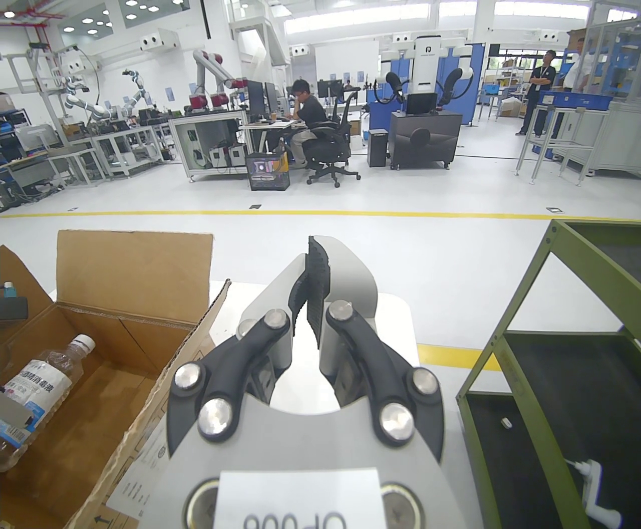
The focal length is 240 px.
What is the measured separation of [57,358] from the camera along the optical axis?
1.011 ft

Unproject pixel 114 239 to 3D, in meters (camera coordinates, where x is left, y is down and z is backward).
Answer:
(0.281, -0.028, -0.339)

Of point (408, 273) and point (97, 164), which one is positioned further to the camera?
point (97, 164)

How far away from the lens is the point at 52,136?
3.772 meters

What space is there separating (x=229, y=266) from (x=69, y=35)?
7.467 meters

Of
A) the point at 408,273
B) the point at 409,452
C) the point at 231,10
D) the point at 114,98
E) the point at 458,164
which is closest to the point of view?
the point at 409,452

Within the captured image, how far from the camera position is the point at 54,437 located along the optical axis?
348 millimetres

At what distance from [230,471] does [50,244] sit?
3460mm

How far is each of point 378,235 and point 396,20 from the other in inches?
217.00

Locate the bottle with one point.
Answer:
[40, 385]

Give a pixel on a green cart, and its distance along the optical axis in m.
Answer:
[550, 350], 0.558 m

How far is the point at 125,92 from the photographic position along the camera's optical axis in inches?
199.32

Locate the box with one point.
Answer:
[130,270]

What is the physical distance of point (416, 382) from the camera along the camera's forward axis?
66 mm

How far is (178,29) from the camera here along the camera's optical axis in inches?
183.18

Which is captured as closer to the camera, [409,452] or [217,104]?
[409,452]

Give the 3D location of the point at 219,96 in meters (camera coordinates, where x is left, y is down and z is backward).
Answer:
(1.319, -2.363, -3.400)

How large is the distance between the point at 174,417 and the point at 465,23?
7201 mm

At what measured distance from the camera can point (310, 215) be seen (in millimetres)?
2297

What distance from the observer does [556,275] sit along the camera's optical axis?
1358mm
